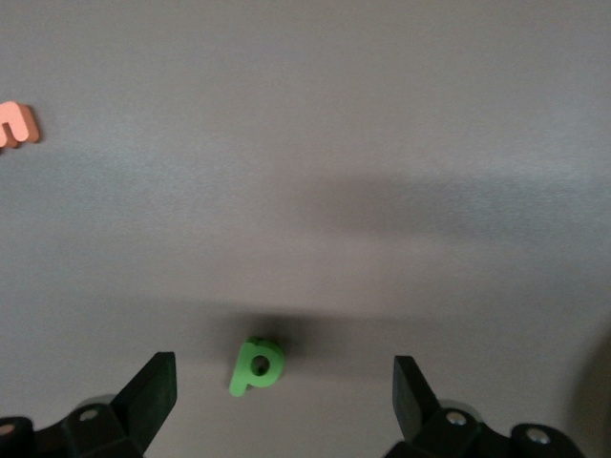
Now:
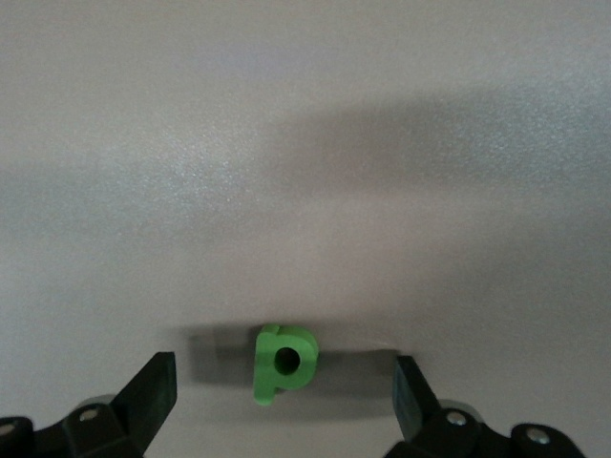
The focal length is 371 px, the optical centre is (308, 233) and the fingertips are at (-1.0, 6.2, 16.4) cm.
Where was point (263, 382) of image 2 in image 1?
[239, 378]
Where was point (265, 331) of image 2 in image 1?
[248, 341]
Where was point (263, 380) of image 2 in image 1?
[239, 377]
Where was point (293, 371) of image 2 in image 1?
[263, 373]
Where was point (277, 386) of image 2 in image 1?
[249, 383]
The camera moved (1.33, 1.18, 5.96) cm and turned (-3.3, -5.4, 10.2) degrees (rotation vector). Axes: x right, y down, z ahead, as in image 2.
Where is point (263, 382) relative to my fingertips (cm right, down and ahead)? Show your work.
Same point in image 1: (239, 378)
Lens distortion: small
With the camera's turn undone = (239, 378) rotated by (3.3, 5.4, -10.2) degrees = (299, 359)
Parallax in x = 299 - 263 = 36 px
Pixels from centre = 299 - 308 = -9 px
Depth = (focal length · move right - pixels from centre · move ahead) / parallax = (371 · 1.33 - (-9) · 5.96) / 36 = (493.43 - (-53.64)) / 36 = 547.07 / 36 = 15.2 cm
Right of the camera = (x - centre x) · depth / focal length = (263 - 308) · 15.2 / 371 = -1.8 cm
Down from the camera = (y - centre y) · depth / focal length = (382 - 233) · 15.2 / 371 = 6.1 cm
Offset = (right, down, depth) - fingertips = (-1.8, 6.1, 15.2) - (-1.0, 6.2, 16.4) = (-0.8, -0.1, -1.2) cm
If I closed now, would that point be between the fingertips? yes
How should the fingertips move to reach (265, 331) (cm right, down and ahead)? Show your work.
Same point in image 1: (248, 341)
Lens distortion: small
With the camera's turn undone = (248, 341) rotated by (3.3, 5.4, -10.2) degrees = (302, 323)
Parallax in x = 302 - 265 = 37 px
Pixels from centre = 302 - 308 = -6 px
Depth = (focal length · move right - pixels from centre · move ahead) / parallax = (371 · 1.33 - (-6) · 5.96) / 37 = (493.43 - (-35.76)) / 37 = 529.19 / 37 = 14.3 cm
Right of the camera = (x - centre x) · depth / focal length = (265 - 308) · 14.3 / 371 = -1.7 cm
Down from the camera = (y - centre y) · depth / focal length = (331 - 233) · 14.3 / 371 = 3.8 cm
Offset = (right, down, depth) - fingertips = (-1.7, 3.8, 14.3) - (-1.0, 6.2, 16.4) = (-0.7, -2.4, -2.1) cm
If I closed now, would that point be between the fingertips? no
